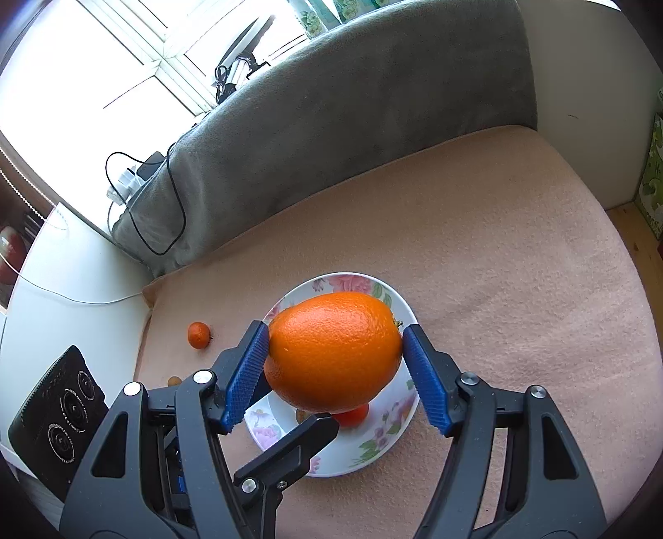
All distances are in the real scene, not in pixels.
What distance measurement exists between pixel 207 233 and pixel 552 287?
1.479ft

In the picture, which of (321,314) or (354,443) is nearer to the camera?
(321,314)

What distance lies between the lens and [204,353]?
33.3 centimetres

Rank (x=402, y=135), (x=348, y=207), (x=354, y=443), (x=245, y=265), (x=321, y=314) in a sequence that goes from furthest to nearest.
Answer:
(x=245, y=265) > (x=348, y=207) > (x=402, y=135) > (x=354, y=443) > (x=321, y=314)

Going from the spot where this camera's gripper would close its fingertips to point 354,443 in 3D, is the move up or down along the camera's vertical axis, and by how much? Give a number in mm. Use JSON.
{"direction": "down", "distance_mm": 95}

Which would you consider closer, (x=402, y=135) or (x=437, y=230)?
(x=437, y=230)

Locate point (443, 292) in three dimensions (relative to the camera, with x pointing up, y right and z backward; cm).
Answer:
(-2.6, 9.1, -19.8)

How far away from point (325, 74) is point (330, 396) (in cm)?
27.0

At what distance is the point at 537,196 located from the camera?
181 millimetres

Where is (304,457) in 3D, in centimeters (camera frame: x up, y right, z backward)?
(-8.1, -1.2, -8.3)

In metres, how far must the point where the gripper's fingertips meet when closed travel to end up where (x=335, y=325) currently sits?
0.023

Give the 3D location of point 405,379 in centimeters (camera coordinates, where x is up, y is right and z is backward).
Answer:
(-8.1, 4.9, -15.8)

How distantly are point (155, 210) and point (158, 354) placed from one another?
0.967 ft

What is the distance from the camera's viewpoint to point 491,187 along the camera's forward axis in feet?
0.707

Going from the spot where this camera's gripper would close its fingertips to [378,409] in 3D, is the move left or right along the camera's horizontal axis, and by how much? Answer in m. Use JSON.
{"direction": "right", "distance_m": 0.032}

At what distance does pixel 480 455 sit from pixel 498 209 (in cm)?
22.3

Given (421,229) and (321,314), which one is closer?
(321,314)

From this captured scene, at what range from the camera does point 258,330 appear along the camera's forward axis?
105mm

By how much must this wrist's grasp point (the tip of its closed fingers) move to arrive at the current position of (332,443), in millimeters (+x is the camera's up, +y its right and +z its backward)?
(-104, -2, -33)

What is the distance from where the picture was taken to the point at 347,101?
234 millimetres

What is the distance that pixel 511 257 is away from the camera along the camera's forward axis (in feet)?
0.577

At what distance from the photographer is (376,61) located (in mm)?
193

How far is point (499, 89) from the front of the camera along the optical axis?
0.192 meters

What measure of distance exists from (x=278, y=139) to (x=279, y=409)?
0.943 feet

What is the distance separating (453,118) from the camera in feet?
0.786

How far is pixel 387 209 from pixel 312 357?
212 mm

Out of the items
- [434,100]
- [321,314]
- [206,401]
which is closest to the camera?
[206,401]
